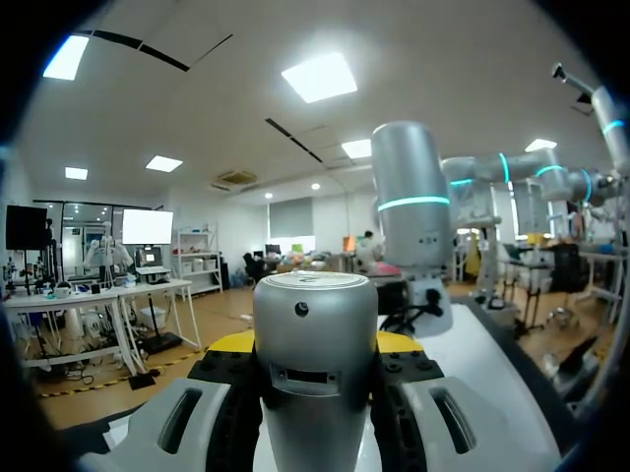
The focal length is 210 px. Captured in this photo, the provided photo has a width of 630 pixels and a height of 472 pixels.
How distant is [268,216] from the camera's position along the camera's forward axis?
6.22 m

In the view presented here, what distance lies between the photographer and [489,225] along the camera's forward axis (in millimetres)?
1610

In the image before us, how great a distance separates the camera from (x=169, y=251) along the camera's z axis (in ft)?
12.77

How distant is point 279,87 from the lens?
168.3 centimetres

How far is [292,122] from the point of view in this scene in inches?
94.78

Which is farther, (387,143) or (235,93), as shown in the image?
(235,93)

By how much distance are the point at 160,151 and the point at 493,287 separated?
495.6 cm

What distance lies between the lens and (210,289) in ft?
14.27

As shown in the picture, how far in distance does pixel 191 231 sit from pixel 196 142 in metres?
2.42

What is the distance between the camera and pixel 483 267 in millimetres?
1762

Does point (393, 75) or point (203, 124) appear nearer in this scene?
point (393, 75)

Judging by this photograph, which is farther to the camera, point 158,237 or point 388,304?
point 158,237

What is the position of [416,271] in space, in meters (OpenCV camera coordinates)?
(0.118, 0.035, 0.233)

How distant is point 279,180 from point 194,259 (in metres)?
2.77

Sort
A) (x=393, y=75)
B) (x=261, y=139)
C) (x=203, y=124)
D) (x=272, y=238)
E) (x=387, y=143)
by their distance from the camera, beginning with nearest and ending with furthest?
(x=387, y=143)
(x=393, y=75)
(x=203, y=124)
(x=261, y=139)
(x=272, y=238)

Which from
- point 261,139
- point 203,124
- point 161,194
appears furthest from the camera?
point 161,194

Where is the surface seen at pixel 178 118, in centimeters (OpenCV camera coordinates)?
(-173.6, -153.7, 178.2)

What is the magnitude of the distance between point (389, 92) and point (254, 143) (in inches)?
81.23

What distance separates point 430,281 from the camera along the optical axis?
0.22 m

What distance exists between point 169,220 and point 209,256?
3.21m

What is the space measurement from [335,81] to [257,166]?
8.424 ft

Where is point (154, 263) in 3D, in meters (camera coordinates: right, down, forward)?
(-1.772, 0.214, 1.709)

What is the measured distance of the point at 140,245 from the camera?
155.4cm
